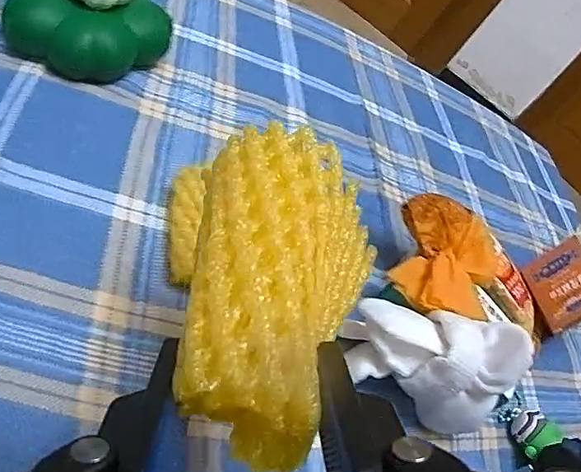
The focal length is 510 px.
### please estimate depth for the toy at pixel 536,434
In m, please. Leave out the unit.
0.232

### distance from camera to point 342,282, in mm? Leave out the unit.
138

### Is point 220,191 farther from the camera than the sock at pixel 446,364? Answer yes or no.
No.

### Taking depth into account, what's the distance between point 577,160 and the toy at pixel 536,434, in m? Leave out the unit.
2.264

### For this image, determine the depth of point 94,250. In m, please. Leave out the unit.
0.187

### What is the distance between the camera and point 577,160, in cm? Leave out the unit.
208.6

